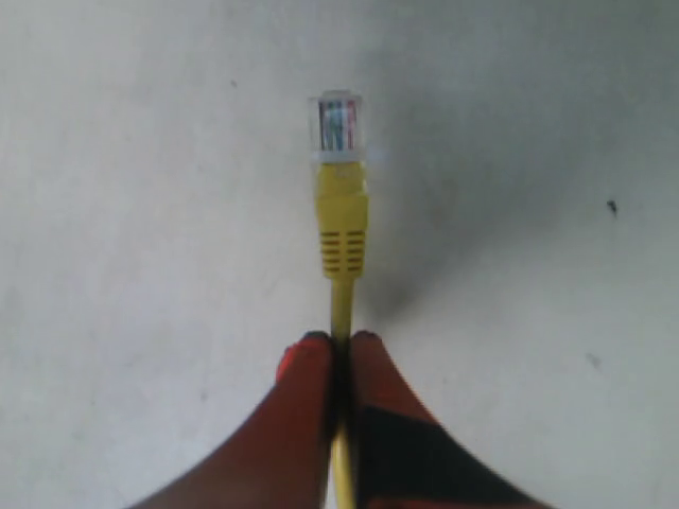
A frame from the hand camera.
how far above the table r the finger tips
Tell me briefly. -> To bring its tips level with the table, the hand must descend 23 mm.
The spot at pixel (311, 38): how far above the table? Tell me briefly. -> Measured up from the table, the spot at pixel (311, 38) is at 0 mm.
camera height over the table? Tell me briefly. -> The lens's height over the table is 139 mm.
